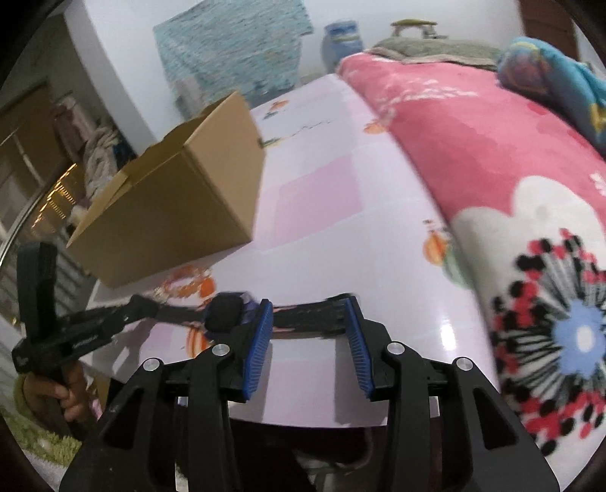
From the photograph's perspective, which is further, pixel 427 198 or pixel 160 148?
pixel 160 148

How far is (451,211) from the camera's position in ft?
0.48

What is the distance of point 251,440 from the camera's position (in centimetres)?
10.9

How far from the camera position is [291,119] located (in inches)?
16.56

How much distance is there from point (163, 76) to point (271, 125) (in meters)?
2.01

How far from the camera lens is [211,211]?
18.9cm

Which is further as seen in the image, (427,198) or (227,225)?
(227,225)

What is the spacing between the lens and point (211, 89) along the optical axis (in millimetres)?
1577

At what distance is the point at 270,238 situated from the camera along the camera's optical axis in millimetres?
217

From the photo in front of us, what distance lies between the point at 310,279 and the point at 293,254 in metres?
0.03

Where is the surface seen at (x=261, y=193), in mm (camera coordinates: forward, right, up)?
(275, -59, 68)

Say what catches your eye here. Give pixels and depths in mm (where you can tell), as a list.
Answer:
- pink flowered blanket (511, 189)
- buckle strap (311, 320): 136 mm

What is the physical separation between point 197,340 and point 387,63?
657 millimetres

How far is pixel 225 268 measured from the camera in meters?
0.21

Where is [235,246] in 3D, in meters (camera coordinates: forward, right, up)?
(0.229, -0.076, 0.002)

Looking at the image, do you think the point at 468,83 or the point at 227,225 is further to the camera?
the point at 468,83

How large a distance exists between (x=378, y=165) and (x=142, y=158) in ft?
1.35

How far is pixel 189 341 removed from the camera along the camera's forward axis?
175 millimetres
